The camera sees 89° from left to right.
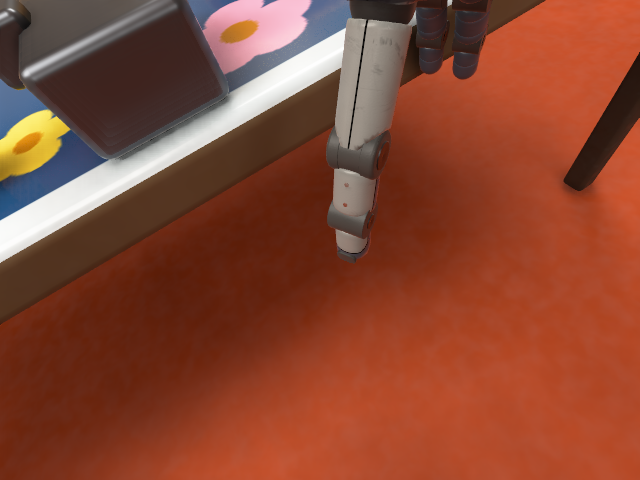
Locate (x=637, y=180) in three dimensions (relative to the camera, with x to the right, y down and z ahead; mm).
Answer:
(922, -173, 954)

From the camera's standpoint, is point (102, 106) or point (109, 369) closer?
point (102, 106)

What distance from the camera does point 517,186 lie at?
3.380 feet

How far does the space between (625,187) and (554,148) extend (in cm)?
22.5

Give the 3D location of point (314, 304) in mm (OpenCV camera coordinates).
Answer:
(-16, 192, 976)

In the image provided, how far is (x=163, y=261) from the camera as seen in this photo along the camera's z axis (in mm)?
1190

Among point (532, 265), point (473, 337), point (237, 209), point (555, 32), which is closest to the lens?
point (473, 337)

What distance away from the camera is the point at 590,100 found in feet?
3.75

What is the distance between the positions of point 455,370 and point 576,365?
10.43 inches

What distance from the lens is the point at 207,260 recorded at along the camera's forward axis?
1.15 m

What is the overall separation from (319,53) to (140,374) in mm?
1074

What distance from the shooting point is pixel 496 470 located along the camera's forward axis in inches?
27.26

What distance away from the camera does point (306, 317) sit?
3.150 feet

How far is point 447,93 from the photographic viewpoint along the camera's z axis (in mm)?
1317

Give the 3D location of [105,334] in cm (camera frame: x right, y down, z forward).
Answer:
(-70.7, 31.2, 108.3)

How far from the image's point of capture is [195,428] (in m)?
0.87

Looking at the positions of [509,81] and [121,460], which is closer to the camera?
[121,460]

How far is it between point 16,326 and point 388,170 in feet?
4.77

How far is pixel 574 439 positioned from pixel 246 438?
0.74 metres

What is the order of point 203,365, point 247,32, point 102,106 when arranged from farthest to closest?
point 203,365 → point 247,32 → point 102,106

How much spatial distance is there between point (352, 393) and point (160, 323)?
25.57 inches

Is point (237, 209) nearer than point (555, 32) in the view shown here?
Yes

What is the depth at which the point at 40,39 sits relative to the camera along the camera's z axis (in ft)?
0.54
